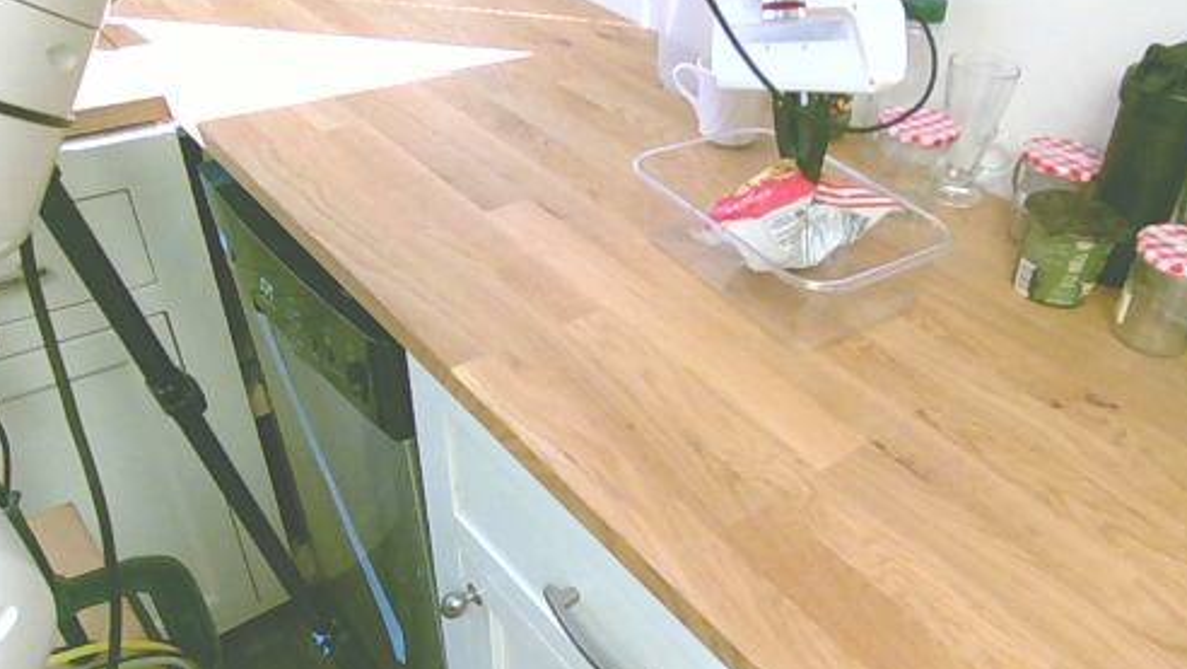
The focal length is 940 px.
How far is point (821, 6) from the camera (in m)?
0.722
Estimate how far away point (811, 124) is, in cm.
78.4
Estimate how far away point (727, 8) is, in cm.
81.4
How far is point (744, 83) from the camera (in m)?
0.823
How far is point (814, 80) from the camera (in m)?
0.756
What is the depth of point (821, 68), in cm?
74.7
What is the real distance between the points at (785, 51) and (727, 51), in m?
0.076
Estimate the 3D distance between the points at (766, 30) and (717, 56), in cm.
6.6
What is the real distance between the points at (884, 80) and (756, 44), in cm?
13.8
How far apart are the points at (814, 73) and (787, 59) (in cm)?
3.3
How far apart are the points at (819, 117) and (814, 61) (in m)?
0.050
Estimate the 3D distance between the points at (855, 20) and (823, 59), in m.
0.047
